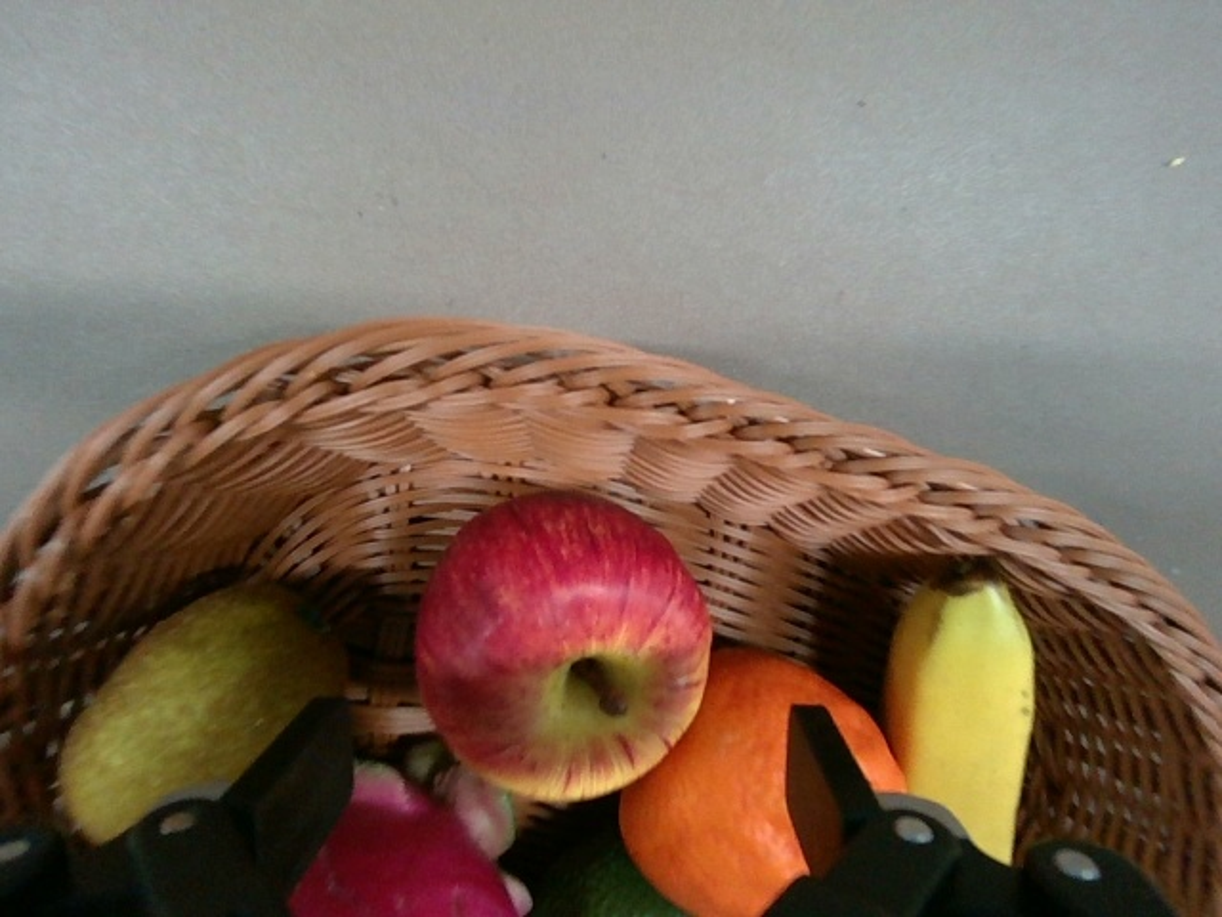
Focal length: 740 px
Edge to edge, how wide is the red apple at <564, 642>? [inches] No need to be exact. 3
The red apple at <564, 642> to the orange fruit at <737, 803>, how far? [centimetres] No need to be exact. 6
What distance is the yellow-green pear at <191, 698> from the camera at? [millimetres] 161
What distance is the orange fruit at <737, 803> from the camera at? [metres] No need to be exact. 0.17
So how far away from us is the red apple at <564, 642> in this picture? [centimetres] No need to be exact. 16
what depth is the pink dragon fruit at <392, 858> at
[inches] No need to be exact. 7
